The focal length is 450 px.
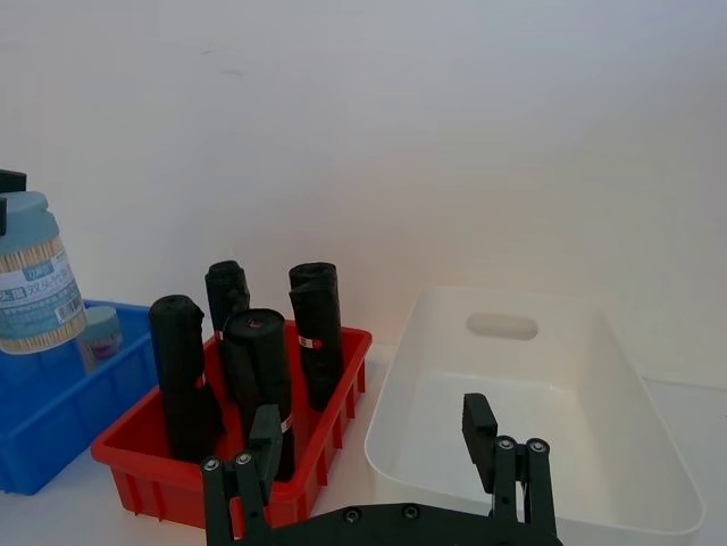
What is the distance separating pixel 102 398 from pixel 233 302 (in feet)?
0.551

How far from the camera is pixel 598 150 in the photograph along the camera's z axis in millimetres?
470

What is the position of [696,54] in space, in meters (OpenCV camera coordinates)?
(0.316, -0.207, 0.419)

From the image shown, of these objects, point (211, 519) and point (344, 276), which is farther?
point (344, 276)

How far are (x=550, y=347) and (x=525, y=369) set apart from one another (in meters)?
0.039

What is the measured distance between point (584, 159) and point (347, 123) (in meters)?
0.268

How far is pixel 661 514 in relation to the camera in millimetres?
284

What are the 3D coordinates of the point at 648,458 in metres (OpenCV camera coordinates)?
(0.203, 0.131, 0.314)

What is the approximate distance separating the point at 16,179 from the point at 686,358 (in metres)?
0.662

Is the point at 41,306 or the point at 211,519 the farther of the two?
the point at 41,306

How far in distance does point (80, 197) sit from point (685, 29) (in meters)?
0.788

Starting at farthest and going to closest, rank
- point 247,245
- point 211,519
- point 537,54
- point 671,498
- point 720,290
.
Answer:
point 247,245 > point 720,290 > point 537,54 > point 671,498 > point 211,519

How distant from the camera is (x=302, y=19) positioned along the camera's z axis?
0.504 meters

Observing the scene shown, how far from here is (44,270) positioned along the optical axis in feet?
0.782

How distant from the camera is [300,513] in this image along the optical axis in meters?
0.348

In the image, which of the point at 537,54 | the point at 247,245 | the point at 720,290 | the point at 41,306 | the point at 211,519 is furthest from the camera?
the point at 247,245

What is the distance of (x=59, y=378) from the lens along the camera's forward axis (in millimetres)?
553

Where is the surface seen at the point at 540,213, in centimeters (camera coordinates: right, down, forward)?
(20.4, -6.9, 50.9)

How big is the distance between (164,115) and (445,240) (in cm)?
40.6

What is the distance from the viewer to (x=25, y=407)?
502 mm

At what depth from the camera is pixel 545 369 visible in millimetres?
512

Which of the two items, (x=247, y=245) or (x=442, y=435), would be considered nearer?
(x=442, y=435)

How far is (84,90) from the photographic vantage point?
0.609 metres
